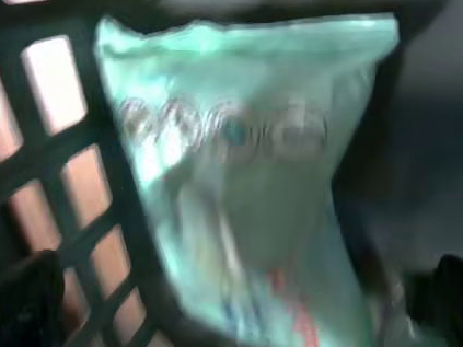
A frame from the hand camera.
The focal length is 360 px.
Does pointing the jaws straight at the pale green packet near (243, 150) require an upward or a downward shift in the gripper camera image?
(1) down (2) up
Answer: 2
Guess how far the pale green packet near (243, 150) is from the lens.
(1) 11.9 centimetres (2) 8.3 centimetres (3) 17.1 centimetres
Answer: 2
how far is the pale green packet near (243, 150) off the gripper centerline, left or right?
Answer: 0.2 centimetres left
